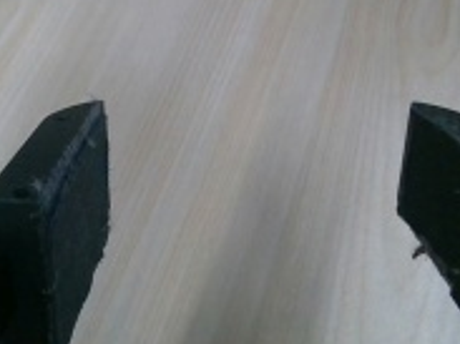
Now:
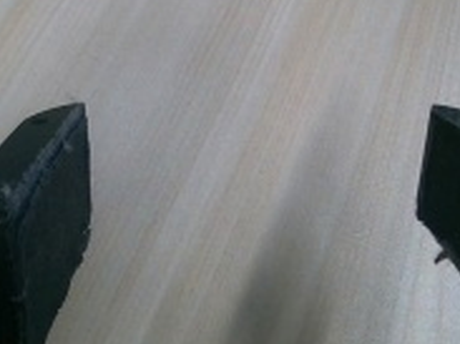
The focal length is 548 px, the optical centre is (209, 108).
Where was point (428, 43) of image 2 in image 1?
[347, 108]
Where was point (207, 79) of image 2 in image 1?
[155, 148]
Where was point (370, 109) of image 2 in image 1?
[298, 169]
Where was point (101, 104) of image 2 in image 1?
hidden
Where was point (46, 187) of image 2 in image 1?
on the gripper
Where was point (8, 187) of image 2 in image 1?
on the gripper
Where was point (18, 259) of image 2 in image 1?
on the gripper
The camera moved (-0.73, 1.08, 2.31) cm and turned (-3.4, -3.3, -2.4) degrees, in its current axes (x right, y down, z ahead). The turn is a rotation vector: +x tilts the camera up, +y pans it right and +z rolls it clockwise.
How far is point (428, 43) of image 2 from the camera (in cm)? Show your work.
Same point in image 1: (347, 108)
Lens distortion: small
Corrected for the turn = (347, 108) rotated by (3.4, 3.3, 2.4) degrees = (382, 82)
Parallax in x = 382 − 428 = -46 px
Pixels from centre = 382 − 209 = 173 px
Depth = (focal length × move right − pixels from centre × move ahead) / parallax = (548 × (-0.73) − 173 × 2.31) / (-46) = (-400.04 − 399.63) / (-46) = -799.67 / (-46) = 17.4 cm
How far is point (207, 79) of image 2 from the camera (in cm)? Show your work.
Same point in image 1: (155, 148)
Lens distortion: small
Corrected for the turn = (155, 148) rotated by (3.4, 3.3, 2.4) degrees = (186, 114)
Parallax in y = 114 − 79 = 35 px
Pixels from centre = 114 − 108 = 6 px
Depth = (focal length × move down − pixels from centre × move ahead) / parallax = (548 × 1.08 − 6 × 2.31) / 35 = (591.84 − 13.86) / 35 = 577.98 / 35 = 16.5 cm
